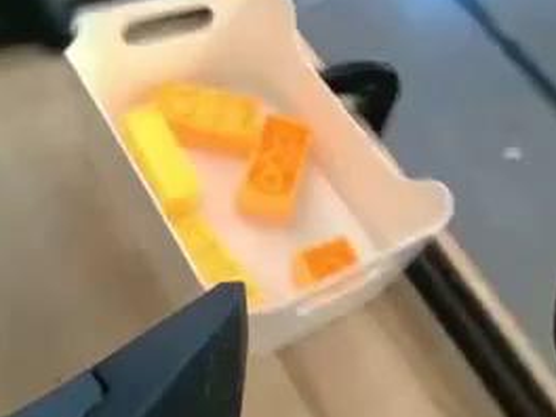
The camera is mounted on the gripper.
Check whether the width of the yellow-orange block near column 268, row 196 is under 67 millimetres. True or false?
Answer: true
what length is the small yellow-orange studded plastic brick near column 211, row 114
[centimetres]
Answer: I make the small yellow-orange studded plastic brick near column 211, row 114 about 6.1 centimetres.
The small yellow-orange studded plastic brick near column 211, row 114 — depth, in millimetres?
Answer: The camera is 415 millimetres from the small yellow-orange studded plastic brick near column 211, row 114.
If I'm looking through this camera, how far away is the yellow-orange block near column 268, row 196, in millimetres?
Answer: Estimated at 392 millimetres.
